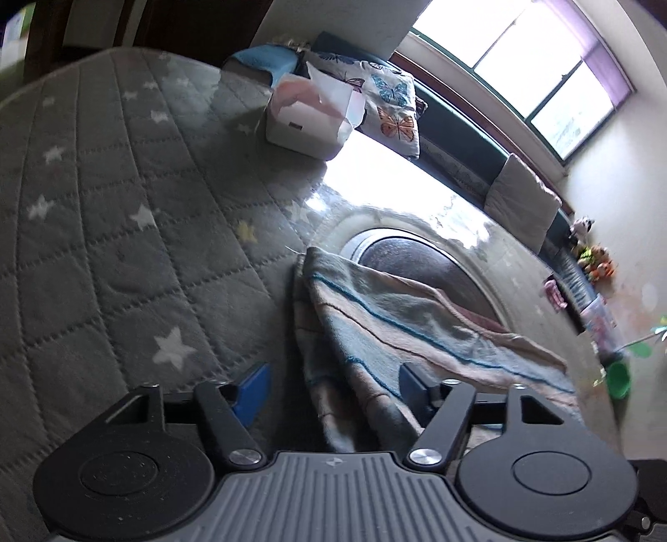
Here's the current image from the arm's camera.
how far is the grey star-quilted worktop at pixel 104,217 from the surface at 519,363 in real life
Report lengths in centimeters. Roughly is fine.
41 cm

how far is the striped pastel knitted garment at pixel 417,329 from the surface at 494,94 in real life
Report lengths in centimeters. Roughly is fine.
267 cm

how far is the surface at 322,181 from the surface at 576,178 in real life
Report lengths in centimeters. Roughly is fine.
312 cm

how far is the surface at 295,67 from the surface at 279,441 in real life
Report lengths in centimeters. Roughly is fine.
149 cm

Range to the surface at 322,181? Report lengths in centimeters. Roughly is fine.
31 cm

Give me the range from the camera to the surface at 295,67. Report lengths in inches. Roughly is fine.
45 in

